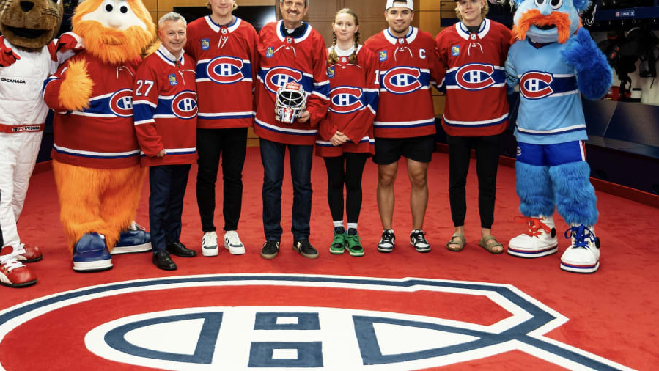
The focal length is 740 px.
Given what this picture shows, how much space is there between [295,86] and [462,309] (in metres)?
1.40

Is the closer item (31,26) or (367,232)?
(31,26)

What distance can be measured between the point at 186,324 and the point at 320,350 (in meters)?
0.62

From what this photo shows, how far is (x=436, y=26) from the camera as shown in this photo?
32.0 ft

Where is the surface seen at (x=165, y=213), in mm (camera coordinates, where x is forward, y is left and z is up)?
(3970, 889, -153)

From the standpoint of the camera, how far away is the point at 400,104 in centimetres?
408

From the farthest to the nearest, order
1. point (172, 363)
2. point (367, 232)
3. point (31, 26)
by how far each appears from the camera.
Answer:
point (367, 232) > point (31, 26) > point (172, 363)

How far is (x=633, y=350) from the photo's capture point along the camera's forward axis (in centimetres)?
292

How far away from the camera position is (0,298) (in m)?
3.40

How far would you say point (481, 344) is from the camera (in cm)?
294

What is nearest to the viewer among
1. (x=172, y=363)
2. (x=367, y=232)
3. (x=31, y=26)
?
(x=172, y=363)

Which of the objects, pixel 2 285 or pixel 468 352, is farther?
pixel 2 285

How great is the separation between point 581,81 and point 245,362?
235cm

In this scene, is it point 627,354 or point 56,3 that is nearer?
point 627,354

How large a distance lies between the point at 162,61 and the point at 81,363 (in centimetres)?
168

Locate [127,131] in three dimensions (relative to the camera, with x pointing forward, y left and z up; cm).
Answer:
(375, 104, 28)

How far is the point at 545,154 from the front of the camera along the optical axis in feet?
13.4

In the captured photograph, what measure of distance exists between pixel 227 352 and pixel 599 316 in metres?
1.64

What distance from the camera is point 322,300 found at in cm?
341

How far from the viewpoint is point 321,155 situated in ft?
13.7

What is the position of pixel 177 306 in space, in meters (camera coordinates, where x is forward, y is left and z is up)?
(3.29, 0.69, -0.55)

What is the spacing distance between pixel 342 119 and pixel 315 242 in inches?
34.8

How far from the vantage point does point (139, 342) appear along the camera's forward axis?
2887mm
